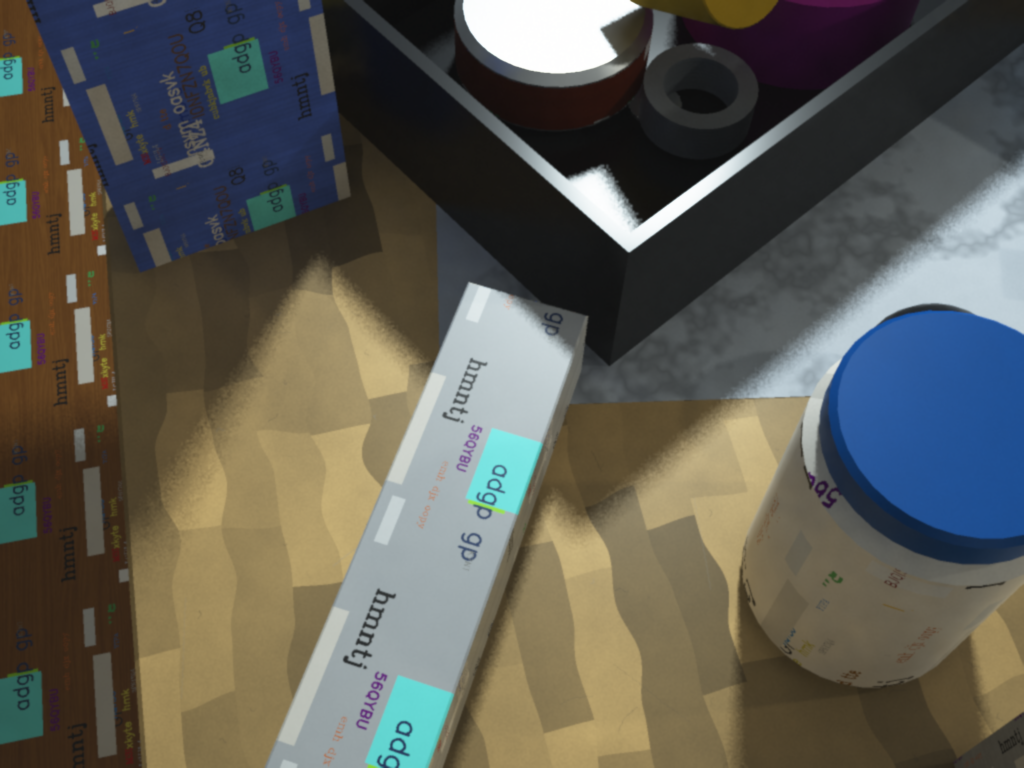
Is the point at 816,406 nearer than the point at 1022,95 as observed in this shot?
Yes

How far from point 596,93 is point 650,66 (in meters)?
0.031

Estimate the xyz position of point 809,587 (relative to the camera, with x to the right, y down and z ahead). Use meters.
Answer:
(0.090, 0.062, 0.374)

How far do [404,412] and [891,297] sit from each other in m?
0.202

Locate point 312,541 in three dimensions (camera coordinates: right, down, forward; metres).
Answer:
(-0.071, 0.056, 0.441)

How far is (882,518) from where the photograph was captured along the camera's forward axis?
0.324 meters

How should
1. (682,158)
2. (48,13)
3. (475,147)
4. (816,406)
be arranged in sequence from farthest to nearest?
1. (682,158)
2. (475,147)
3. (48,13)
4. (816,406)

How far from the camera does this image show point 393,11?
55.8cm

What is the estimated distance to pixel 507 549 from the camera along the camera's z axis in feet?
1.326

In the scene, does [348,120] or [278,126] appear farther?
[348,120]

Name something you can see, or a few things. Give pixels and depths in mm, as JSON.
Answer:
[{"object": "can", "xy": [552, 58], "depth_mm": 507}]

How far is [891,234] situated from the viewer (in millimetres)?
514

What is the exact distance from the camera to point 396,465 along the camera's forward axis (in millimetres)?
412

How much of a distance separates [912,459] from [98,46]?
28.1 cm

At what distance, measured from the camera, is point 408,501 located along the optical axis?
0.406 metres

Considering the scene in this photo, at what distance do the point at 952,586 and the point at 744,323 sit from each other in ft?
0.590

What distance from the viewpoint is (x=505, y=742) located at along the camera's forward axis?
40.7 centimetres

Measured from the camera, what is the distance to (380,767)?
363mm
